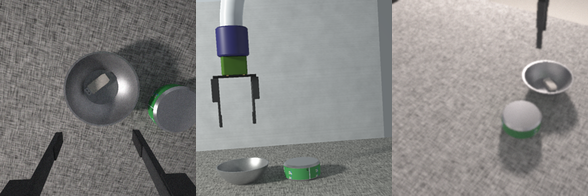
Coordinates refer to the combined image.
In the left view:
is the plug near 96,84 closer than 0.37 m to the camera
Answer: Yes.
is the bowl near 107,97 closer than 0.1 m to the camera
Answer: No.
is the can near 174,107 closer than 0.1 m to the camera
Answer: No.
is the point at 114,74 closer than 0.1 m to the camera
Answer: No.
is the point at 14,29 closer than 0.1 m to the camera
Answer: No.
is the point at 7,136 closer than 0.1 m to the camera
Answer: No.
